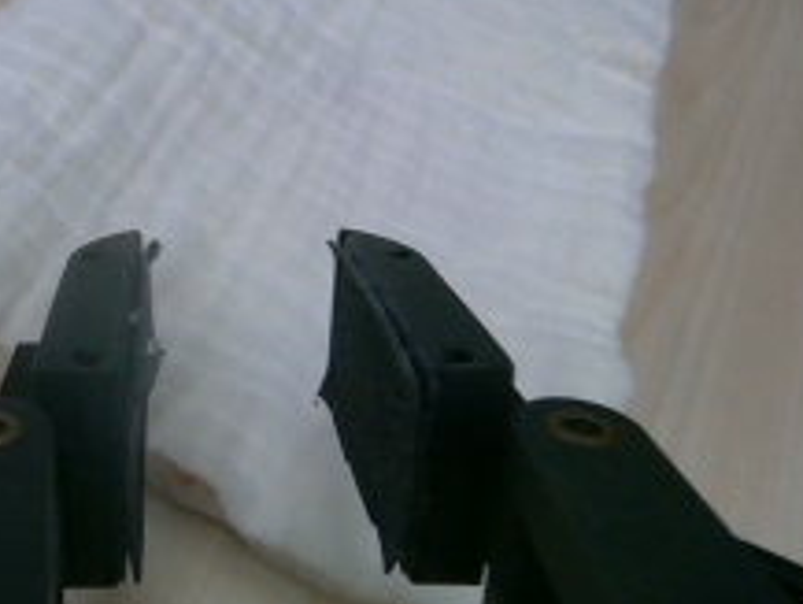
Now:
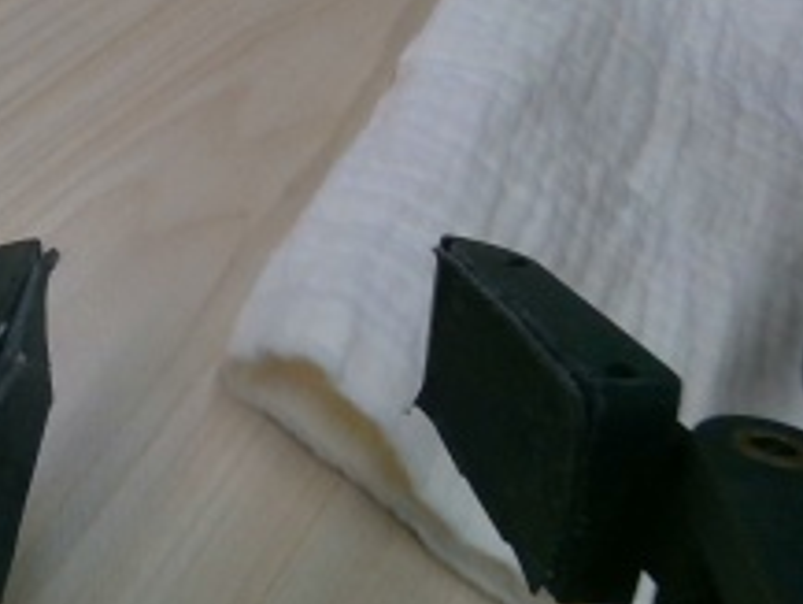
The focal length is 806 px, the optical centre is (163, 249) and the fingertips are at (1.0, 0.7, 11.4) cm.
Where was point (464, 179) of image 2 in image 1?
[87, 23]
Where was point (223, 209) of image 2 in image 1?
out of view
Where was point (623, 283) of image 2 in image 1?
[289, 124]
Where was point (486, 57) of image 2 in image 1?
out of view
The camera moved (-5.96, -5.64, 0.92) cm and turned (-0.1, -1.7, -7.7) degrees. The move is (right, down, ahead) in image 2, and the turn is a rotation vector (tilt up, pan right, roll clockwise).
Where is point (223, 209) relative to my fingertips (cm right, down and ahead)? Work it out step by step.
Same point in image 1: out of view, so can't triangulate
Depth: about 17.8 cm
Right of the camera = (x - centre x) * depth / focal length = (223 - 163) * 17.8 / 806 = 1.3 cm
Down from the camera = (y - centre y) * depth / focal length = (209 - 249) * 17.8 / 806 = -0.9 cm
From the fingertips = (right, down, depth) - fingertips = (1.3, -0.9, 17.8) - (1.0, 0.7, 11.4) = (0.3, -1.6, 6.4) cm
Between the fingers? no
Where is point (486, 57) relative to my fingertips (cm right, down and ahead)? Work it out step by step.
Same point in image 1: out of view, so can't triangulate
Depth: about 20.6 cm
Right of the camera = (x - centre x) * depth / focal length = (486 - 163) * 20.6 / 806 = 8.3 cm
Down from the camera = (y - centre y) * depth / focal length = (57 - 249) * 20.6 / 806 = -4.9 cm
From the fingertips = (right, down, depth) - fingertips = (8.3, -4.9, 20.6) - (1.0, 0.7, 11.4) = (7.3, -5.6, 9.2) cm
Between the fingers? no
